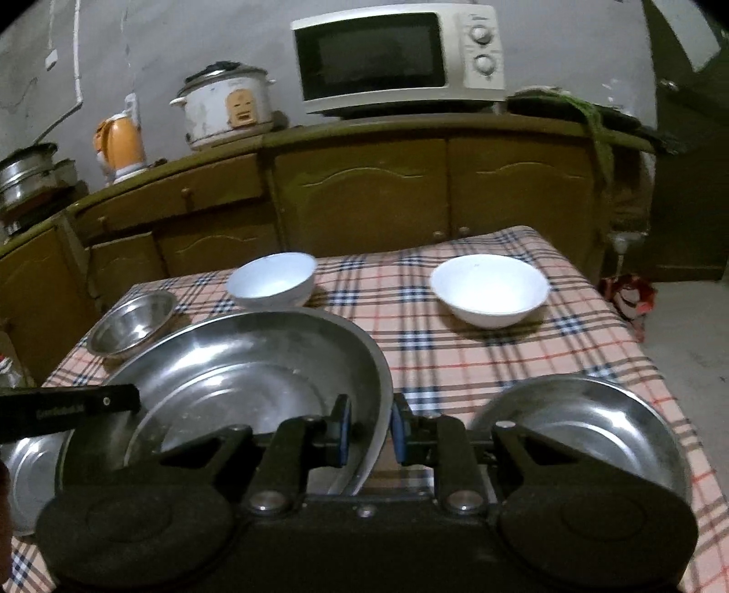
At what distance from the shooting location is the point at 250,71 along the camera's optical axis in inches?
29.16

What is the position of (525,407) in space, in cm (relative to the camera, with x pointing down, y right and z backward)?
(7.8, 14.4, -27.4)

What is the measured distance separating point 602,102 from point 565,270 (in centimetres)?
96.8

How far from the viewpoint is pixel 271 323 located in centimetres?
22.1

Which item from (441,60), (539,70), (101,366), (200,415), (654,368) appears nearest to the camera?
(200,415)

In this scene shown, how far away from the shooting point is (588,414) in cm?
26.2

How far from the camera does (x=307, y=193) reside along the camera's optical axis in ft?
2.356

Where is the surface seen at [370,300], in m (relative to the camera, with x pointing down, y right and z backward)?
(-0.028, 0.007, -0.500)

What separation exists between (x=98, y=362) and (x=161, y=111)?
1.189 metres

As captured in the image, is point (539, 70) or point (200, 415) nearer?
point (200, 415)

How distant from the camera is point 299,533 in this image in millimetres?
48

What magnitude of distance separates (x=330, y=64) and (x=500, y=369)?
0.728 metres

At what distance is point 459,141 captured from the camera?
61.6cm

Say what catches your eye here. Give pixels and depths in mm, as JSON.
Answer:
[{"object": "basin", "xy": [246, 365], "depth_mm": 217}, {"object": "microwave", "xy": [397, 54], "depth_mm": 585}]

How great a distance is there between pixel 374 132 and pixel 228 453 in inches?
27.54

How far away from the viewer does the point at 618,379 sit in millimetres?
293

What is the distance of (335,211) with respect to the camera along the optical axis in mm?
734

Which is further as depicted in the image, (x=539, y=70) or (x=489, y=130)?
(x=539, y=70)
